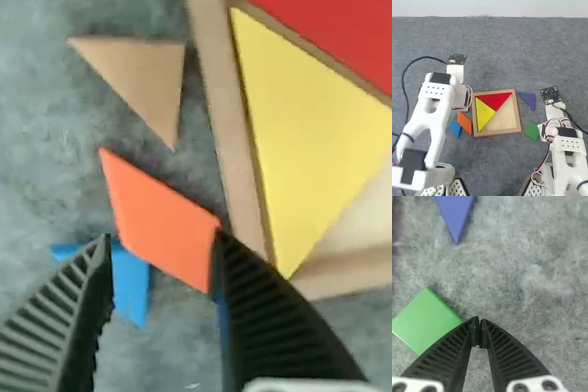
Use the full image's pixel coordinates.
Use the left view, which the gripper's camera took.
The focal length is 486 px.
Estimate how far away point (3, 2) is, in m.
0.133
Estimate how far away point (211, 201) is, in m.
0.159
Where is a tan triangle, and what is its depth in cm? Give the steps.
Position in the image: (140, 78)
Edge pixels: (119, 95), (175, 40)
Size in the image = √((175 − 119)² + (95 − 40)²) = 78 px
Actual size ≈ 2.2 cm
Distance from the camera = focal length × actual size ÷ size in the image = 486 × 2.2 ÷ 78 = 13.7 cm
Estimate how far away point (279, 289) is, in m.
0.103
